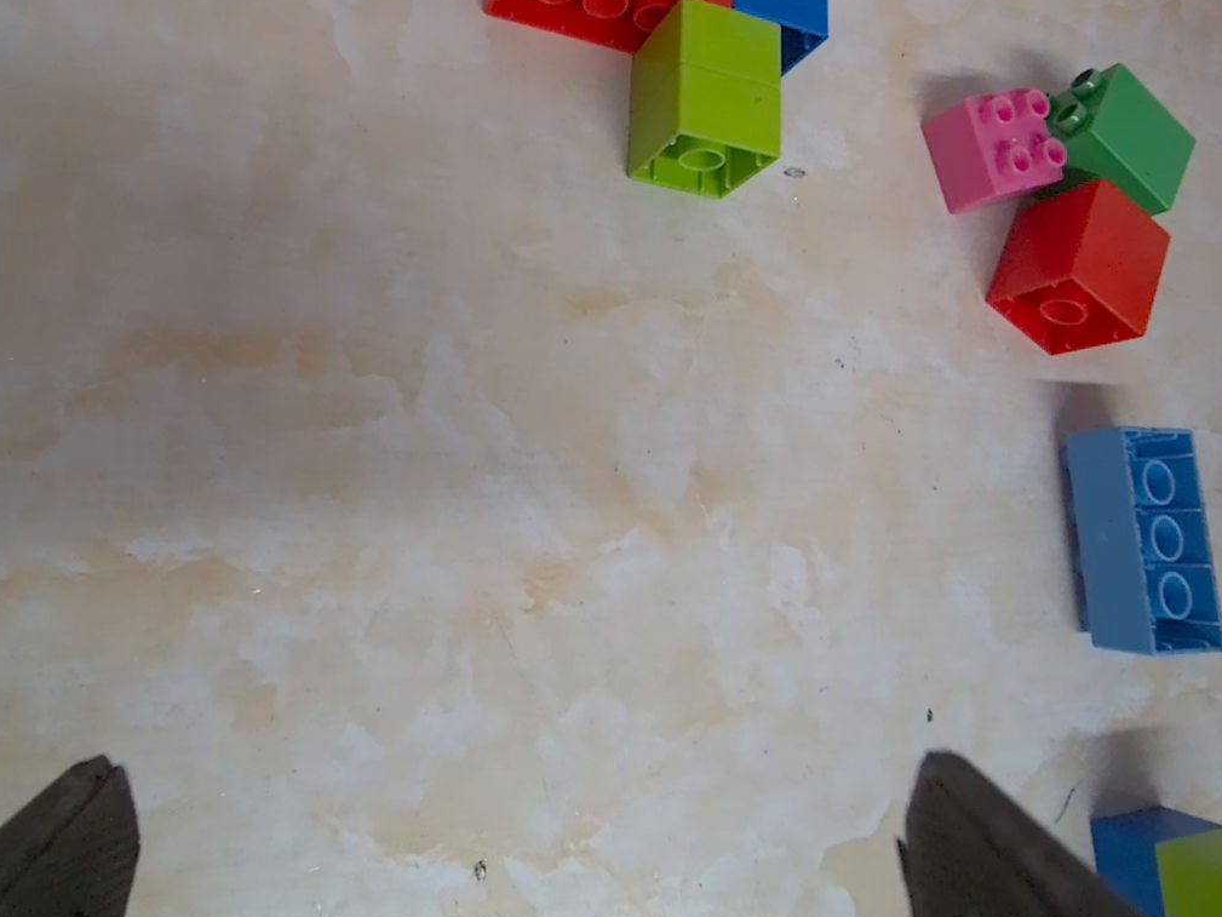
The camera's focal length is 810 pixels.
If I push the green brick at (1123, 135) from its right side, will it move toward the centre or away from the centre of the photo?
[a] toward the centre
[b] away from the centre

[a]

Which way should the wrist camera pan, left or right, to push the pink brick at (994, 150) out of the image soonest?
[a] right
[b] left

[b]

